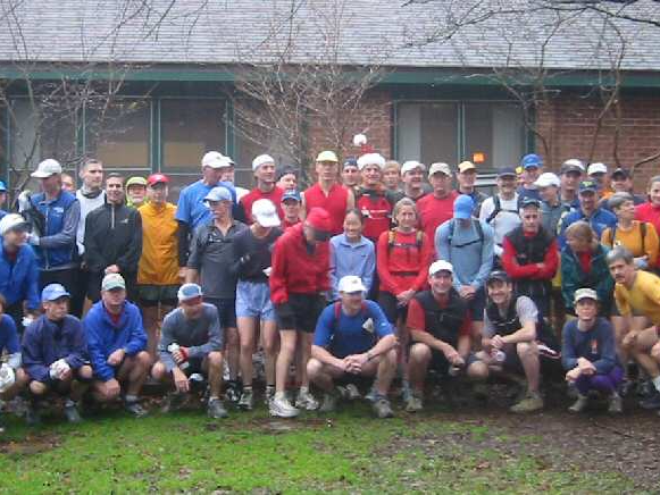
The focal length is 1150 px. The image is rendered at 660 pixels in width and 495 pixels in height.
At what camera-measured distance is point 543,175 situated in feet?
33.4

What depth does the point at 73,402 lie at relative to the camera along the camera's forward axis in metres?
8.80

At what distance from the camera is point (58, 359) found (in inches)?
339

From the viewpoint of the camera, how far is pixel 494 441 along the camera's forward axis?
8.22 m

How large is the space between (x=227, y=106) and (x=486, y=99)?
10.8 feet

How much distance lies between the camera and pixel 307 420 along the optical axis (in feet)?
28.7

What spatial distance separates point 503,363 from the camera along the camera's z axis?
921 cm

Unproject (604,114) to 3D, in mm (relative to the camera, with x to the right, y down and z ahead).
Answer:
(3205, -1560, 13639)

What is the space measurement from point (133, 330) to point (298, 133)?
4822 mm

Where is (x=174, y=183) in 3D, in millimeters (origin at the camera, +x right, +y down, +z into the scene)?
(-1938, -800, 14202)

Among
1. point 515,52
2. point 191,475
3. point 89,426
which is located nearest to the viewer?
point 191,475

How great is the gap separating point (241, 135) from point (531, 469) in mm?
7534

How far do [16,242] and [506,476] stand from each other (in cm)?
409

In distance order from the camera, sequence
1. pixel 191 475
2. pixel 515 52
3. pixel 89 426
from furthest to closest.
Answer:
pixel 515 52 > pixel 89 426 > pixel 191 475

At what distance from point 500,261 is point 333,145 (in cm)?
422

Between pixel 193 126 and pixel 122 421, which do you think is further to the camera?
pixel 193 126

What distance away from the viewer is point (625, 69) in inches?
551

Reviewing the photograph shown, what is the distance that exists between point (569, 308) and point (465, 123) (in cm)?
568

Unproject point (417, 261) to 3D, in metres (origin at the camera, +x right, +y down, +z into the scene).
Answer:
(0.71, 0.11, 9.35)

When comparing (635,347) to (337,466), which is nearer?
(337,466)

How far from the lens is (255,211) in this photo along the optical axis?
9051mm

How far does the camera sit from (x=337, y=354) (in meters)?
9.01
